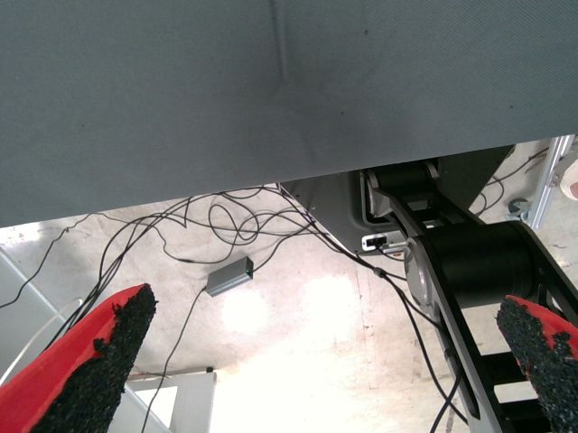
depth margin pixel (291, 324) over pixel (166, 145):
1.31 meters
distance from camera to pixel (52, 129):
0.21 meters
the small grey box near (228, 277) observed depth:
1.31 meters
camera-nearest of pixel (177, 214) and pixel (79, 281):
pixel (177, 214)
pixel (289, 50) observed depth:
0.19 meters
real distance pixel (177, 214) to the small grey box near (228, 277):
0.30 meters
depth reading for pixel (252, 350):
1.64 meters
